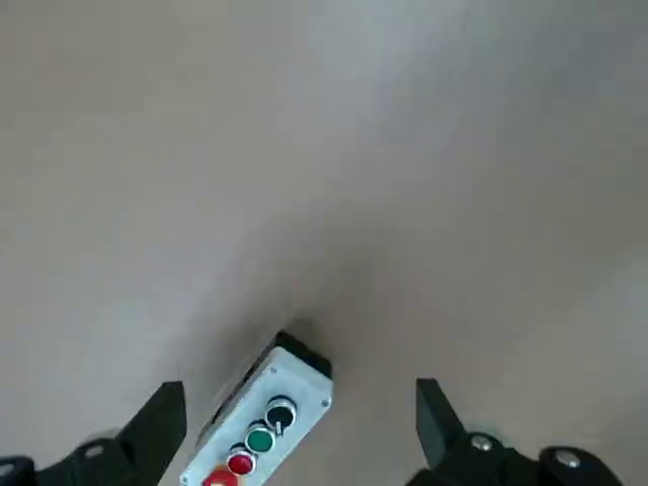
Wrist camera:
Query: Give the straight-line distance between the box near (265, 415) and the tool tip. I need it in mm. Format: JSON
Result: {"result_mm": 228}
